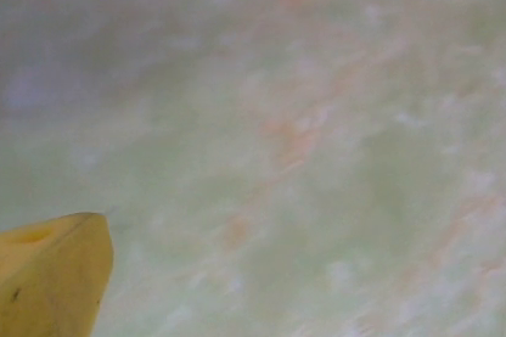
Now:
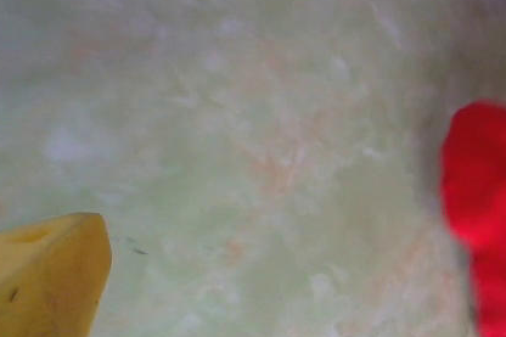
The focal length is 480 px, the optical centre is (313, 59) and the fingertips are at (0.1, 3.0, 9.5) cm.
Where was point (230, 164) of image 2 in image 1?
[236, 124]
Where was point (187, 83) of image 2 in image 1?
[188, 20]
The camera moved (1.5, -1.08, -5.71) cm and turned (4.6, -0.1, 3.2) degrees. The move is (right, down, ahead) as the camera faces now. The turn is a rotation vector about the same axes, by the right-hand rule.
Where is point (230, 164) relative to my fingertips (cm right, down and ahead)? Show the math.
Same point in image 1: (236, 124)
Lens distortion: small
Corrected for the turn = (236, 124) rotated by (-4.6, 0.1, -3.2) degrees = (241, 168)
Parallax in x = 241 - 230 = 11 px
Pixels from centre = 241 - 313 = -72 px
Depth = (focal length * move right - pixels from centre * move ahead) / parallax = (480 * 1.5 - (-72) * (-5.71)) / 11 = (720 - 411.12) / 11 = 308.88 / 11 = 28.1 cm
Right of the camera = (x - centre x) * depth / focal length = (230 - 313) * 28.1 / 480 = -4.9 cm
Down from the camera = (y - centre y) * depth / focal length = (164 - 59) * 28.1 / 480 = 6.1 cm
From the fingertips = (right, down, depth) - fingertips = (-4.9, 6.1, 28.1) - (0.1, 3.0, 9.5) = (-5.0, 3.1, 18.6) cm
Would closing now pinch that exact spot? no
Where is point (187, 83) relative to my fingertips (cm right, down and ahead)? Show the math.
Same point in image 1: (188, 20)
Lens distortion: small
Corrected for the turn = (188, 20) rotated by (-4.6, 0.1, -3.2) degrees = (188, 66)
Parallax in y = 66 - 83 = -17 px
Pixels from centre = 66 - 59 = 7 px
Depth = (focal length * move down - pixels from centre * move ahead) / parallax = (480 * (-1.08) - 7 * (-5.71)) / (-17) = (-518.4 - (-39.97)) / (-17) = -478.43 / (-17) = 28.1 cm
Right of the camera = (x - centre x) * depth / focal length = (187 - 313) * 28.1 / 480 = -7.4 cm
Down from the camera = (y - centre y) * depth / focal length = (83 - 59) * 28.1 / 480 = 1.4 cm
From the fingertips = (right, down, depth) - fingertips = (-7.4, 1.4, 28.1) - (0.1, 3.0, 9.5) = (-7.5, -1.6, 18.6) cm
Would closing now pinch that exact spot? no
